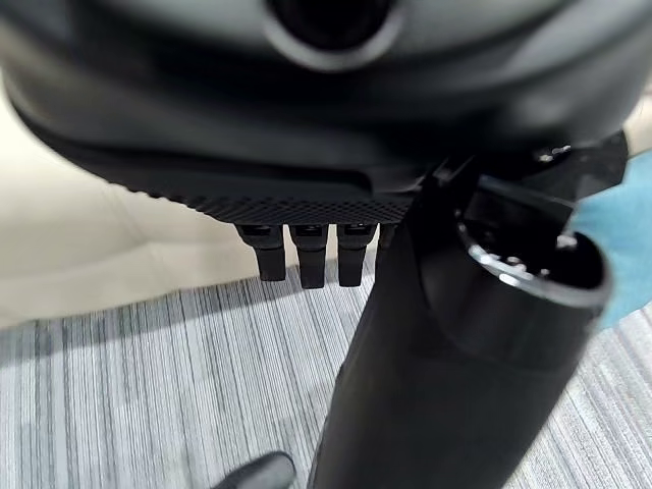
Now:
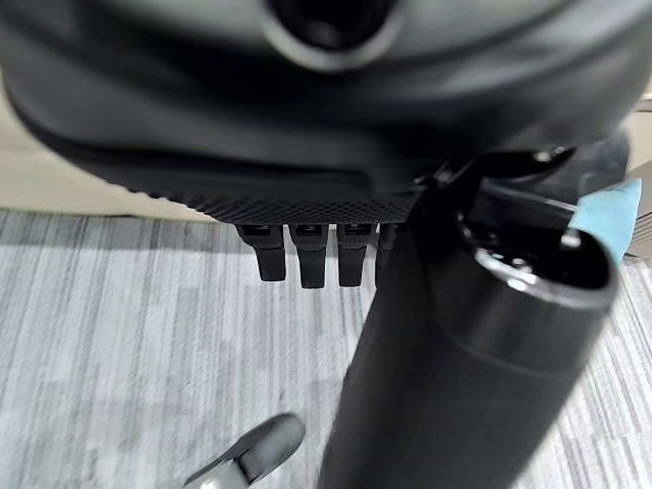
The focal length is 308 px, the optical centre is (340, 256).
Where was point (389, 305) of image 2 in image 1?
on the gripper
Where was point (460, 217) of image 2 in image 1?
on the gripper
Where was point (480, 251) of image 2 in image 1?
on the gripper
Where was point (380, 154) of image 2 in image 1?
on the gripper
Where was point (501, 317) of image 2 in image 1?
on the gripper
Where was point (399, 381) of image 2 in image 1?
on the gripper
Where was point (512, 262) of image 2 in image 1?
on the gripper
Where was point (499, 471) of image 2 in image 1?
on the gripper
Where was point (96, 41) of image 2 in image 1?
on the gripper
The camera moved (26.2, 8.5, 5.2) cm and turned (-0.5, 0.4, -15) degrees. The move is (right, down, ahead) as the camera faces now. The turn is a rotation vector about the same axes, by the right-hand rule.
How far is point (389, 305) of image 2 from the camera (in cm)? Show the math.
Match in image 1: it moves with the camera, so can't triangulate
Depth ≈ 7.3 cm
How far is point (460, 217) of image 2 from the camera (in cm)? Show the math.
Match in image 1: it moves with the camera, so can't triangulate
Depth ≈ 5.9 cm
